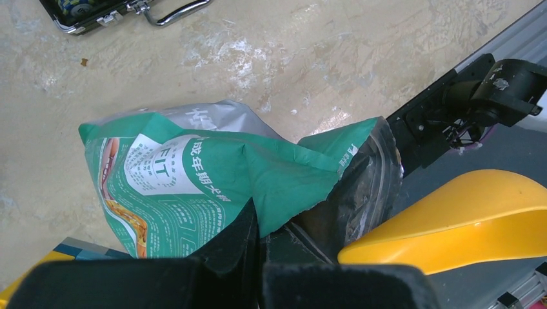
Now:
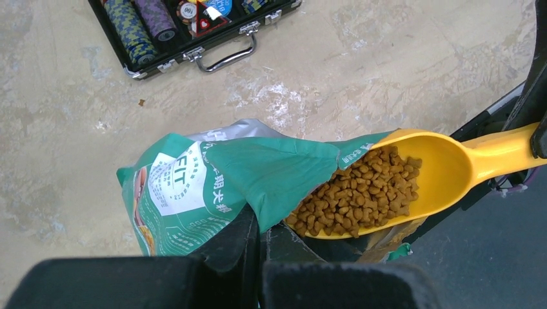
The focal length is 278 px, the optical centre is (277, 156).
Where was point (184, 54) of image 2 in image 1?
[128, 4]
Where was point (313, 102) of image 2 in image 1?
[279, 60]
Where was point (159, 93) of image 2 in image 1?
[104, 50]
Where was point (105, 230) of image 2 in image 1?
[63, 203]
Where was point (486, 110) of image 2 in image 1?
[454, 68]
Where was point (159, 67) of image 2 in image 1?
[99, 21]
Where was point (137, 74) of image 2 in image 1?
[73, 29]
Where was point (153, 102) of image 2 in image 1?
[99, 61]
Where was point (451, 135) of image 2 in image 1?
[418, 95]
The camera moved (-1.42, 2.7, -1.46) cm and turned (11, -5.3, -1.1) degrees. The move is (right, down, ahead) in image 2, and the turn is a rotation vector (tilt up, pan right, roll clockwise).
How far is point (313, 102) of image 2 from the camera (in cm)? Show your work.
In image 1: (279, 60)
Lens distortion: small
With the camera's turn undone = (279, 60) rotated by (-11, 5.3, 1.1) degrees = (305, 117)
Shift in y = 117 - 102 = 15 px
Pixels from centre = 117 - 156 = -39 px
Depth = (focal length × move down - pixels from centre × move ahead) / shift = (278 × 2.7 - (-39) × (-1.46)) / 15 = (750.6 - 56.94) / 15 = 693.66 / 15 = 46.2 cm
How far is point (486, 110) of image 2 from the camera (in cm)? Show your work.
In image 1: (454, 68)
Lens distortion: small
With the camera's turn undone = (454, 68) rotated by (-11, 5.3, 1.1) degrees = (485, 124)
Shift in y = 124 - 110 = 14 px
Pixels from centre = 124 - 156 = -32 px
Depth = (focal length × move down - pixels from centre × move ahead) / shift = (278 × 2.7 - (-32) × (-1.46)) / 14 = (750.6 - 46.72) / 14 = 703.88 / 14 = 50.3 cm
